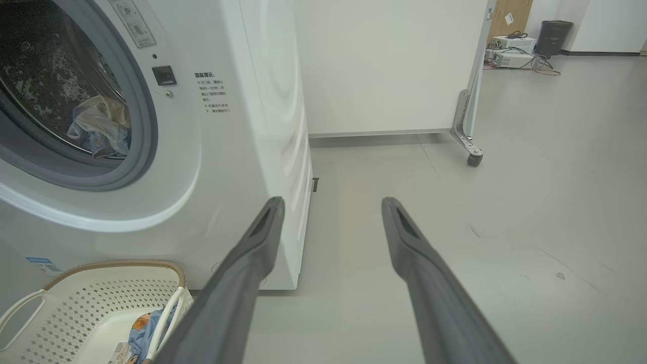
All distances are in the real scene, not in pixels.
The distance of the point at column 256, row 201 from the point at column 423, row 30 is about 34.1 in.
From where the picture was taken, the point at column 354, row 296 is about 22.1 in away.
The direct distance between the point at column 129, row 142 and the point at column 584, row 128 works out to 70.7 in.
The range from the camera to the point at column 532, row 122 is 48.5 in.
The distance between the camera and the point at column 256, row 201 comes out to 15.2 in.
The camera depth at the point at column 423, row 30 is 32.8 in.
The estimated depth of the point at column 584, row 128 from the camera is 44.8 in.
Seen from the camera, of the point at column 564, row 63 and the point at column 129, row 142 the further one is the point at column 564, row 63.
